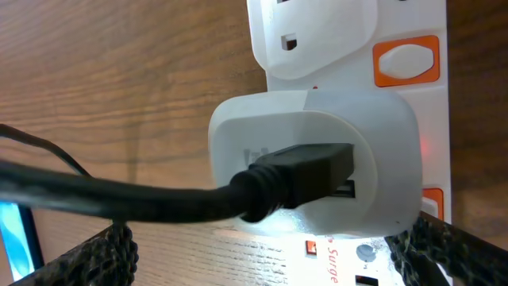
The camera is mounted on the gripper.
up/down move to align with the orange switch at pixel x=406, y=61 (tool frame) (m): up: 0.06
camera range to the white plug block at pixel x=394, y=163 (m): 0.06
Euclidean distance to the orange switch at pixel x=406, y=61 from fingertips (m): 0.08
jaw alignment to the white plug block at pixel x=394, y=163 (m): right: 0.04, up: 0.04
